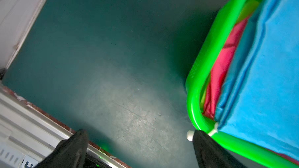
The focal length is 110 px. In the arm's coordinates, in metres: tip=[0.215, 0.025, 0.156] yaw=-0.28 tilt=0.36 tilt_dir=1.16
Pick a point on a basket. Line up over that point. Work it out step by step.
Basket: at (198, 84)
Going straight down, the gripper lands at: (137, 91)
Offset right in the image ~ 0.075 m
Offset up in the image ~ 0.033 m
Image right, in the arm's axes = (cos(yaw), sin(yaw)) = (cos(-0.28), sin(-0.28)) = (0.961, -0.276)
Image up, in the arm's axes = (-sin(yaw), cos(yaw)) = (0.276, 0.961)
Move = offset right * image right + offset up * image up = 0.075 * (0.961, -0.276) + 0.033 * (0.276, 0.961) = (0.081, 0.011) m
Target = tip + move = (0.215, 0.025) + (0.081, 0.011) = (0.296, 0.036) m
Distance to move = sqrt(0.081**2 + 0.011**2) = 0.082 m
Lined up already (within 0.02 m)? 0.082 >= 0.02, so no
